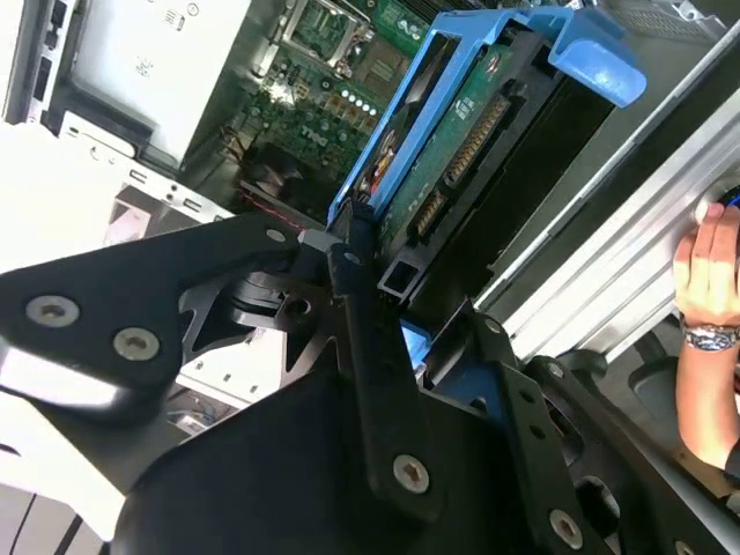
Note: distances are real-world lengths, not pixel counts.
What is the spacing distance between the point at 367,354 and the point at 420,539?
0.031m

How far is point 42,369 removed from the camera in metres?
0.060

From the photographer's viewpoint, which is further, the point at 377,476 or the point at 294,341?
the point at 294,341

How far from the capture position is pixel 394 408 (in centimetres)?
7.4

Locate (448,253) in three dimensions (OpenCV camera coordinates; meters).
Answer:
(0.021, -0.006, 0.119)

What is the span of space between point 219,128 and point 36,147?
240mm

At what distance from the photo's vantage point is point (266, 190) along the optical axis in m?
0.328

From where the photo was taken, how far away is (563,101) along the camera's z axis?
0.101 meters

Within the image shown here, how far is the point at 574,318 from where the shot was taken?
56.8cm

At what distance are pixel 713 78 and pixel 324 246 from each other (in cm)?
26.9

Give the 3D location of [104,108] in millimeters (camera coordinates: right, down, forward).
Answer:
(-166, -105, 286)

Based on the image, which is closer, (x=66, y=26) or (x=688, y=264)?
(x=66, y=26)

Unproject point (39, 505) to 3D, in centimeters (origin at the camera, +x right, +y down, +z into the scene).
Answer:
(-78.4, 55.1, 108.4)

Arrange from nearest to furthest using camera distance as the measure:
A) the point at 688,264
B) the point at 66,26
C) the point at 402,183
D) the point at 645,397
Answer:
the point at 402,183, the point at 66,26, the point at 688,264, the point at 645,397

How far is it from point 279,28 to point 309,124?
86 mm

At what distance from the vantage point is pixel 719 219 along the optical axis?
0.448 metres

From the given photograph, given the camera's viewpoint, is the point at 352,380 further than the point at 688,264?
No

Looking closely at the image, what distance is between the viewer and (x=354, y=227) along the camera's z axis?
14.3 cm

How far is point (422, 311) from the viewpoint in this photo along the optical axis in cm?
12.7

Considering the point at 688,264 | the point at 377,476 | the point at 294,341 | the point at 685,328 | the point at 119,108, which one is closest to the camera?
the point at 377,476

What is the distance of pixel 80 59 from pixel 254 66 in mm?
148

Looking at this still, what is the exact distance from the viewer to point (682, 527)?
0.081 m

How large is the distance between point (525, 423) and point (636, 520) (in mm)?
26
